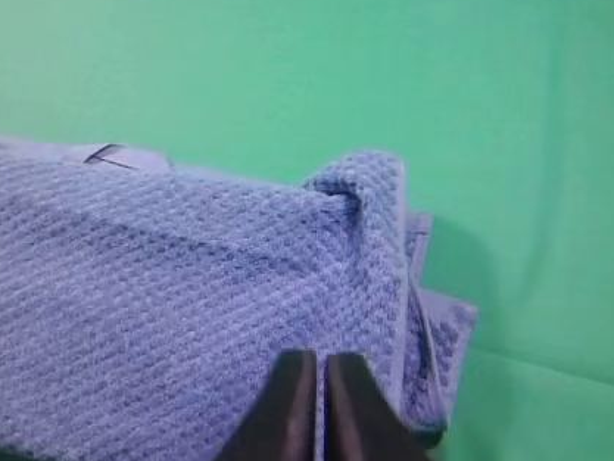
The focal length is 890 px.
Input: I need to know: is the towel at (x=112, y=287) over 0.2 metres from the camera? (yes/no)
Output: yes
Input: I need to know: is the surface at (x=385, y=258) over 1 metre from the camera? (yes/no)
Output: no
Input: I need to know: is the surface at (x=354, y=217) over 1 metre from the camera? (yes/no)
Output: no
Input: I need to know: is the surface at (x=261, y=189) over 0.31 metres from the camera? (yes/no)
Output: yes
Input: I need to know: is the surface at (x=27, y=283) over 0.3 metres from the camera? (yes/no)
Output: yes
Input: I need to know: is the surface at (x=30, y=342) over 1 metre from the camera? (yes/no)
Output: no
